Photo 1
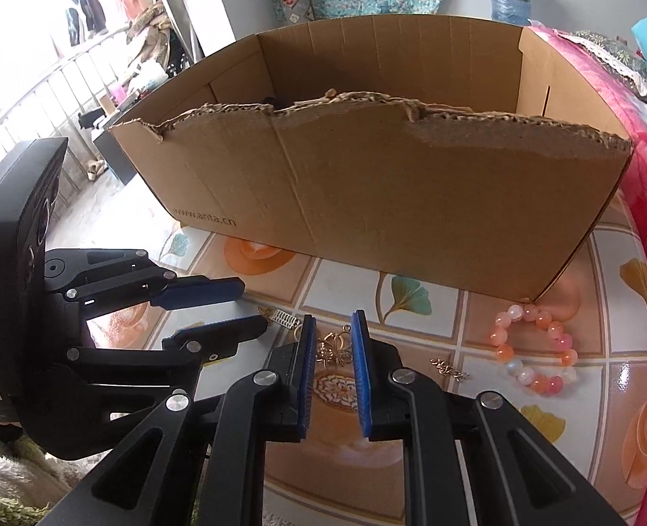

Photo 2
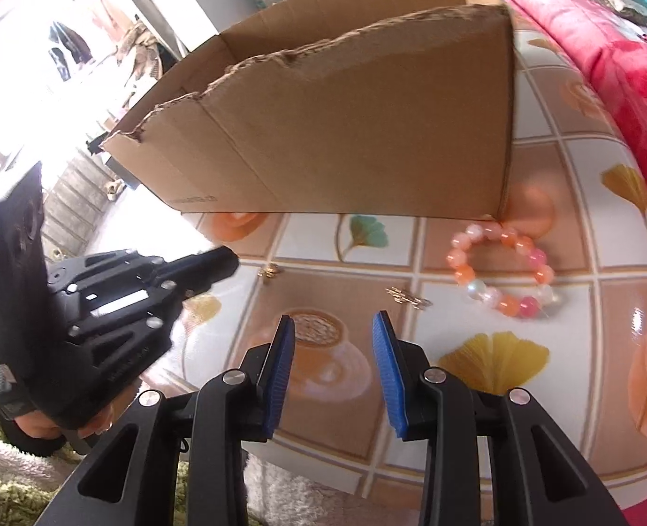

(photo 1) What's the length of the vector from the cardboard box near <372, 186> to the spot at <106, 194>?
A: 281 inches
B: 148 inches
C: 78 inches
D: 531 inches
C
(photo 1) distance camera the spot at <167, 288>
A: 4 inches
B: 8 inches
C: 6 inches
C
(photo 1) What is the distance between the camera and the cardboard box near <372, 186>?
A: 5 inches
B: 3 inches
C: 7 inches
A
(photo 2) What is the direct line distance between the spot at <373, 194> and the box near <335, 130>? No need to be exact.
2 inches
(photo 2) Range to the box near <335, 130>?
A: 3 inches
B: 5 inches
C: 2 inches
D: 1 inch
B
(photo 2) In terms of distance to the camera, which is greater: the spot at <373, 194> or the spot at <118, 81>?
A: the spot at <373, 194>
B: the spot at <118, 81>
B
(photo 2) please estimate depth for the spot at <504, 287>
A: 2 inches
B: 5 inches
B
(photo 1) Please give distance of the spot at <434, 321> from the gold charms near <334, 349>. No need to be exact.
2 inches
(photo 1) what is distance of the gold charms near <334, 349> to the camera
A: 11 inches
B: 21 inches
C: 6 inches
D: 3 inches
C
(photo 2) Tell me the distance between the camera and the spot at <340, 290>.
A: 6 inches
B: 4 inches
A
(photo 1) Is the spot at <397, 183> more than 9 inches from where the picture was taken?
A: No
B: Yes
A
